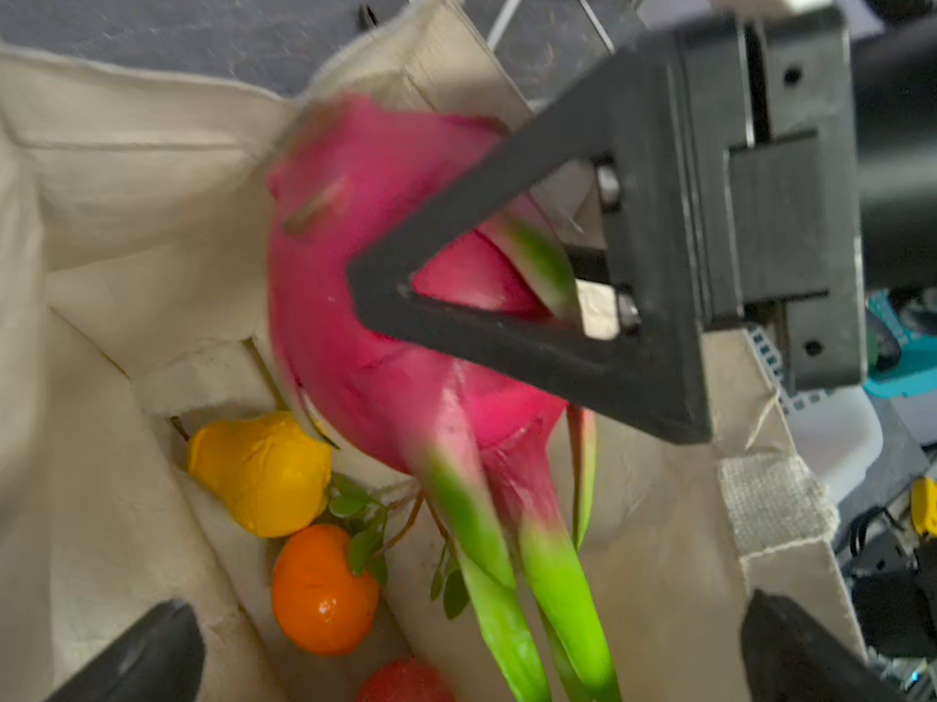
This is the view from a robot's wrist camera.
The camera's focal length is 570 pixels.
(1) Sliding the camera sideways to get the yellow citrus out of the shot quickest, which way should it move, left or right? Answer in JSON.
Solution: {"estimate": "right"}
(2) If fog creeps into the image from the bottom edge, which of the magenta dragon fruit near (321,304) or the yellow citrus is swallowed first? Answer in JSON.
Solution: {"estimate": "the yellow citrus"}
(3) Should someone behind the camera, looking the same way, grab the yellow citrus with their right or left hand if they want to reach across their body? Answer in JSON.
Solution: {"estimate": "right"}
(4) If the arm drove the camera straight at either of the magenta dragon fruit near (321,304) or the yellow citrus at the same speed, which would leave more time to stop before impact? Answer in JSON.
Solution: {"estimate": "the yellow citrus"}
